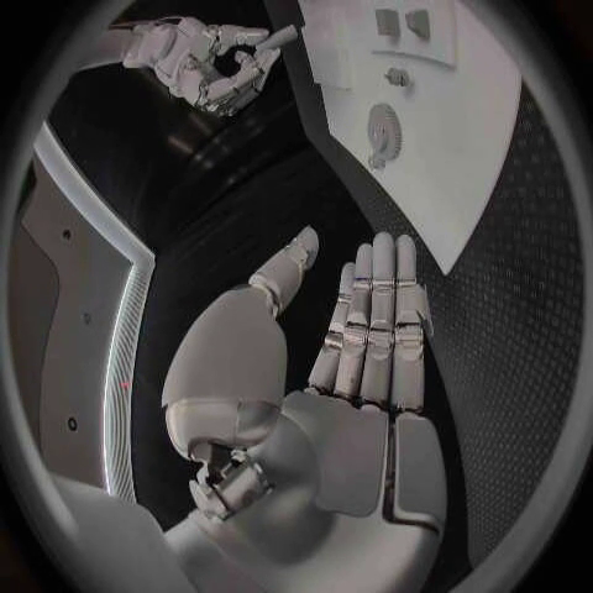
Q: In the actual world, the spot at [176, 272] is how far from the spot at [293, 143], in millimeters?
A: 1284 mm.
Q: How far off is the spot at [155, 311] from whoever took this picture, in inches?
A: 45.6 in.
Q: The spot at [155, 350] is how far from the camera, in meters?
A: 1.026 m.
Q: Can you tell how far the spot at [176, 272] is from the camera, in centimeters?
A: 121.1 cm.
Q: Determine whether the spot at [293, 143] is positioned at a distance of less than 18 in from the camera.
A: No.
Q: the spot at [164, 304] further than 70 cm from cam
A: Yes.
